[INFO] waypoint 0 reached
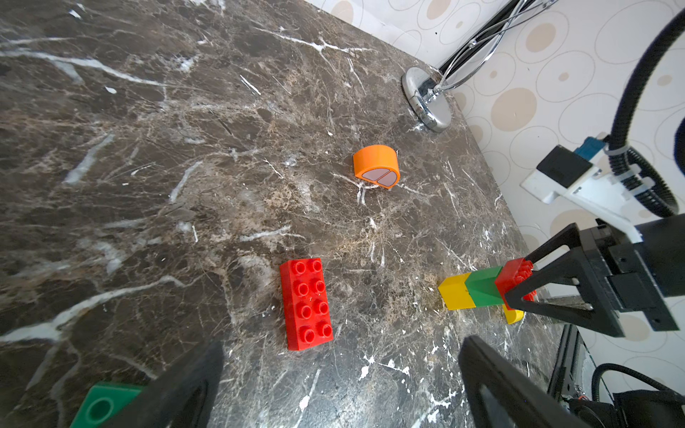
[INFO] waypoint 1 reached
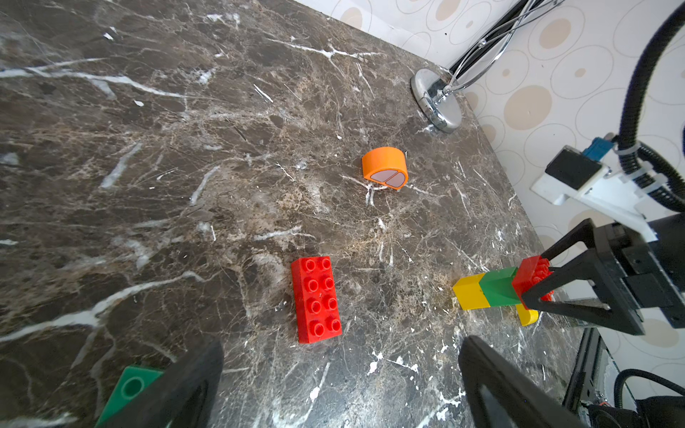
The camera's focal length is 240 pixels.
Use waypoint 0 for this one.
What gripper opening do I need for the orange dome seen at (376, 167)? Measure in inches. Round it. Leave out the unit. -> 2
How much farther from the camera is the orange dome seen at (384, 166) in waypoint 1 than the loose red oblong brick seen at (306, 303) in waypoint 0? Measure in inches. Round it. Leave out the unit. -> 4
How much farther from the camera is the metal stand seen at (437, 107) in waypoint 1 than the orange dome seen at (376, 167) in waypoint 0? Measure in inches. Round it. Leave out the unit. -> 8
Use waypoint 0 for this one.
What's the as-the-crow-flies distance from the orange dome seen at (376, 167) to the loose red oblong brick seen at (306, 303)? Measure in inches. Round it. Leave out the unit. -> 7
